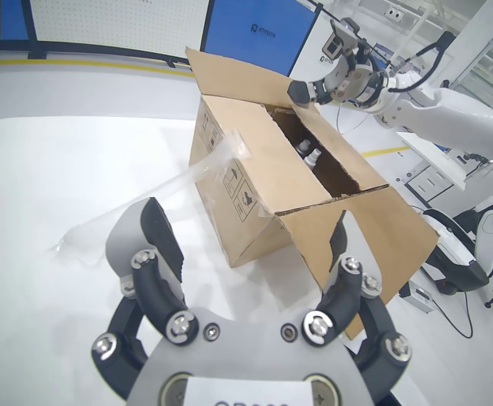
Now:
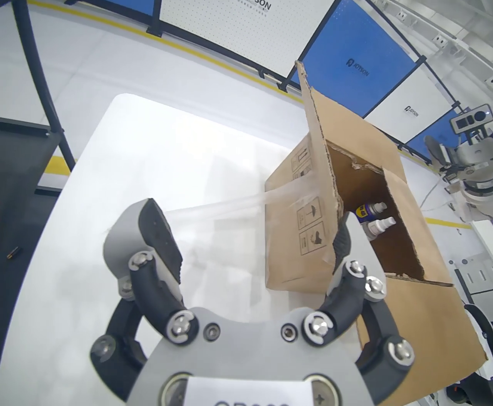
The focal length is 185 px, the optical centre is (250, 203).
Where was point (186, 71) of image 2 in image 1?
[86, 84]
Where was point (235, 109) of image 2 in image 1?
[155, 107]
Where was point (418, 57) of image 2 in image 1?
[315, 6]
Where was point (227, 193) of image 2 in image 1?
[147, 185]
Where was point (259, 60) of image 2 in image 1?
[162, 49]
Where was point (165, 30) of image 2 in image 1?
[48, 50]
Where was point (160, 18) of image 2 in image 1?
[38, 39]
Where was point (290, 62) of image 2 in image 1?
[196, 44]
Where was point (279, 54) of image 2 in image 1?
[181, 38]
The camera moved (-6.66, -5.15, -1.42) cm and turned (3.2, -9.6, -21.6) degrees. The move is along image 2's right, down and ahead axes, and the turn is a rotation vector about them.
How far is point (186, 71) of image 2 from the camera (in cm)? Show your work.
Match in image 1: (86, 84)
Lens distortion: too large to triangulate
Depth ≈ 160.8 cm
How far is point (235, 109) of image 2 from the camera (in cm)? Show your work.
Match in image 1: (155, 107)
Lens distortion: small
Corrected for the turn = (155, 107) rotated by (-3.2, 9.6, 21.6) degrees = (229, 104)
Disparity in x = 229 − 235 = -6 px, too small to triangulate
Depth ≈ 164.1 cm
